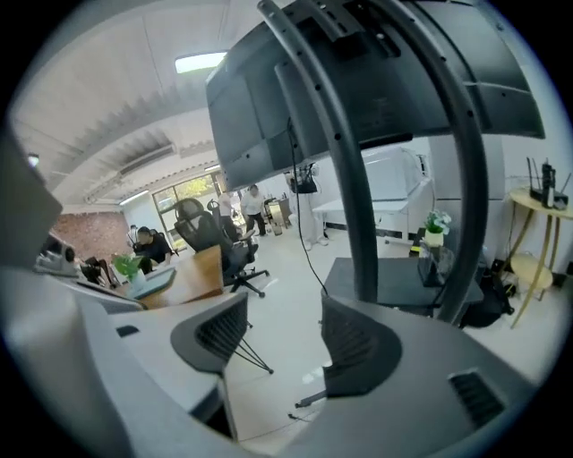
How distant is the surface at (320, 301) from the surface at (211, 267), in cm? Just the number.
94.8
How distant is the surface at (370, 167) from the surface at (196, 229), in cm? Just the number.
128.6
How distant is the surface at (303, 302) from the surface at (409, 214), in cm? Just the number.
152.8
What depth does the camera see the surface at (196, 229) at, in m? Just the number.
0.985
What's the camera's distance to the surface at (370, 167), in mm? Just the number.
615
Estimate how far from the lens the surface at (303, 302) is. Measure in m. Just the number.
1.102
